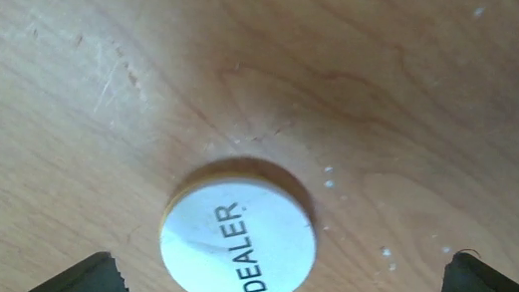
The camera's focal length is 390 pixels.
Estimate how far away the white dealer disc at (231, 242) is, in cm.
11.8
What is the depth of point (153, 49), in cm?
10.3
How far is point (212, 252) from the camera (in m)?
0.120
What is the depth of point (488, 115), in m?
0.110
